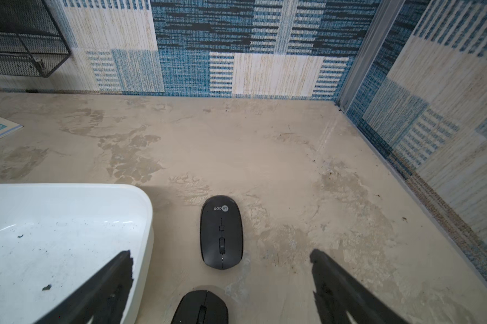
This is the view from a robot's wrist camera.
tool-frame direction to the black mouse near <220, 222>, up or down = down
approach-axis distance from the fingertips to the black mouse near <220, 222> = 5.0 inches
